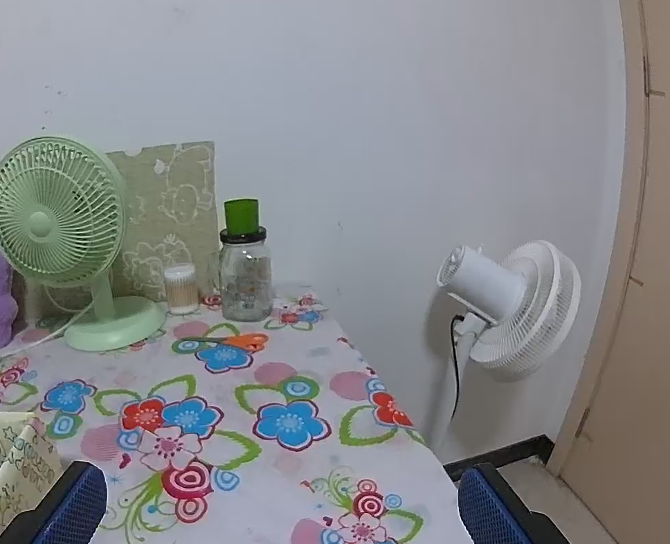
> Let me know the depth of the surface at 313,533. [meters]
0.290 m
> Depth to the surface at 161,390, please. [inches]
18.6 in
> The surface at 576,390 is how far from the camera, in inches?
46.5 in
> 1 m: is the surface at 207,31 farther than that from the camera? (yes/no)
no
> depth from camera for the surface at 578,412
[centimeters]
116.1 cm
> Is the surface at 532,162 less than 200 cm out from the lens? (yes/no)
yes
